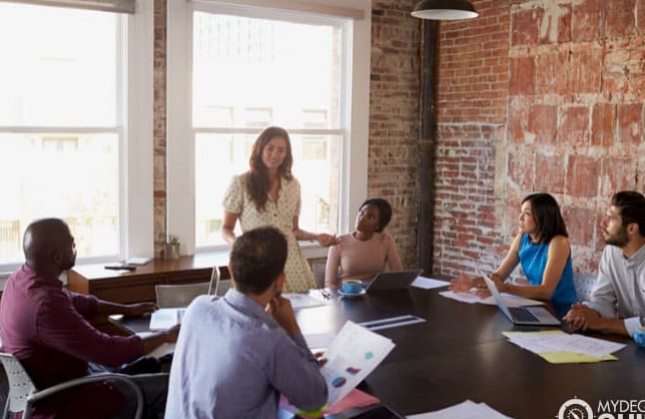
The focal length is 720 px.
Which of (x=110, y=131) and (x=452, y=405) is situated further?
(x=110, y=131)

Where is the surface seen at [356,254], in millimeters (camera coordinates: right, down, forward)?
(221, 294, 4761)

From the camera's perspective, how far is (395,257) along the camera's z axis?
4868 mm

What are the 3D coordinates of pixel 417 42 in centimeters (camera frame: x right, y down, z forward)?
(98, -173, 747)

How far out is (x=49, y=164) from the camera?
18.3 feet

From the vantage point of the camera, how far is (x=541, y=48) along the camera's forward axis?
6317 mm

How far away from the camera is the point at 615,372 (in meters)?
2.96

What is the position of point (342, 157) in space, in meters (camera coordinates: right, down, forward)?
(0.19, -0.51, 7.13)

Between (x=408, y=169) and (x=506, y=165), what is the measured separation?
1.18 m

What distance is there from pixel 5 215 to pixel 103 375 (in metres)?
3.04

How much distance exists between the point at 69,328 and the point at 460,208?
4938 mm

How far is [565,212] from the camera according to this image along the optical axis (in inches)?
242

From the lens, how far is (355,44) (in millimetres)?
6974

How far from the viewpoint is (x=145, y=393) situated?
319 centimetres

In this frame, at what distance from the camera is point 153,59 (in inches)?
229

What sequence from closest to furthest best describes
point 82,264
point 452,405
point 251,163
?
point 452,405 < point 251,163 < point 82,264

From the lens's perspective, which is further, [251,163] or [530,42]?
[530,42]

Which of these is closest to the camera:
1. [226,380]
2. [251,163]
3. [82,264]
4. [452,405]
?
[226,380]

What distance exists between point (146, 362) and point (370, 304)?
4.24 ft

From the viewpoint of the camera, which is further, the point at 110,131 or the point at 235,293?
the point at 110,131

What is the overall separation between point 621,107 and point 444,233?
226cm

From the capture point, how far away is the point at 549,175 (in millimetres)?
6284

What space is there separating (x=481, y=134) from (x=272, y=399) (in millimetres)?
5097
